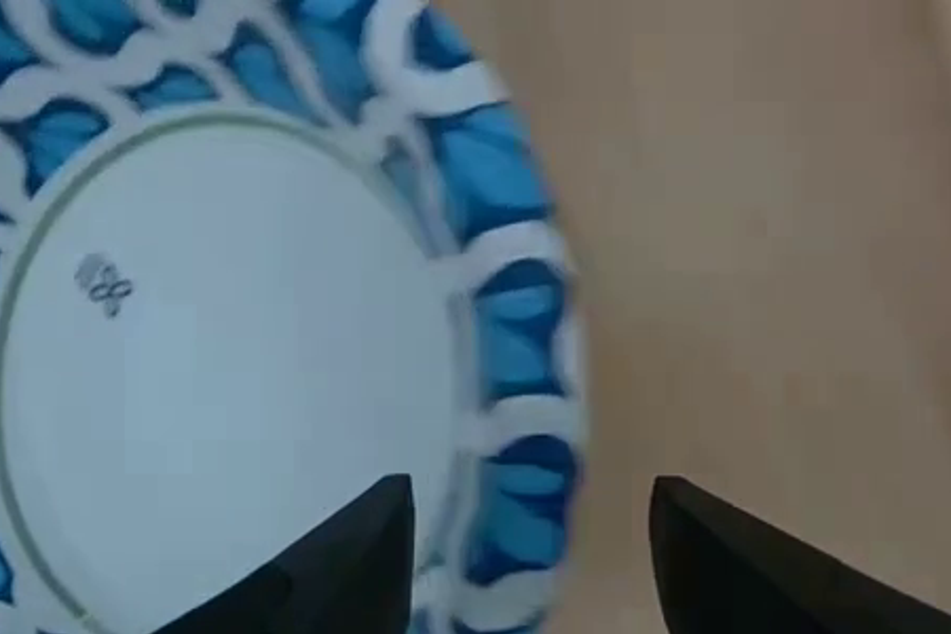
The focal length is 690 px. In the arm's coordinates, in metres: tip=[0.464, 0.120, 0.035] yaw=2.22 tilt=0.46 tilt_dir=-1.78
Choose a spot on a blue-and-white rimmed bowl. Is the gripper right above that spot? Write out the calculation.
Blue-and-white rimmed bowl: at (178, 275)
Going straight down, the gripper lands at: (533, 500)
Offset right in the picture ≈ -0.092 m
Offset up in the picture ≈ 0.044 m
Picture right, in the arm's axes = (cos(yaw), sin(yaw)) = (cos(2.22), sin(2.22)) = (-0.605, 0.797)
Picture up, in the arm's axes = (-sin(yaw), cos(yaw)) = (-0.797, -0.605)
Move = offset right · picture right + offset up · picture up = -0.092 · (-0.605, 0.797) + 0.044 · (-0.797, -0.605) = (0.021, -0.100) m
Goal = tip + move = (0.464, 0.120) + (0.021, -0.100) = (0.485, 0.020) m
Distance to move = √(0.021² + (-0.100)²) = 0.102 m
Lined up (within 0.02 m)? 0.102 ≥ 0.02, so no
